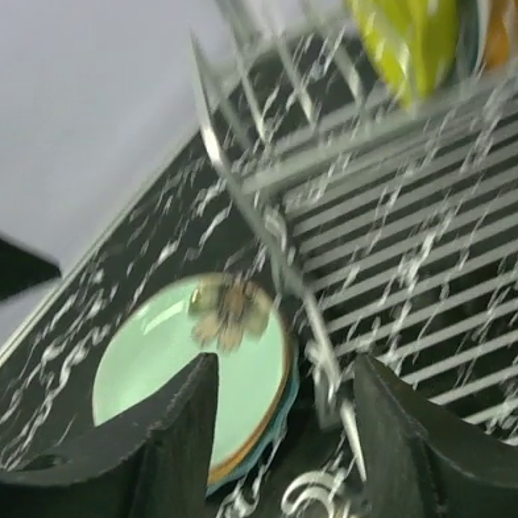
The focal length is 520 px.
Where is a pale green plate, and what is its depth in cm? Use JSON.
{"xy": [152, 345], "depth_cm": 52.3}
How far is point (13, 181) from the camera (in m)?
0.66
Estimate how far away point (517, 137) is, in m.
0.52
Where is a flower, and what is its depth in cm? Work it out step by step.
Pixel: (231, 310)
Edges: (225, 351), (231, 281)
Apparent span = sqrt((231 - 225)**2 + (351 - 281)**2) = 70 px
True span ~ 6.8 cm
Distance = focal length * true span / apparent span = 520 * 6.8 / 70 = 50.5 cm
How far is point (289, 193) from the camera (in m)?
0.60
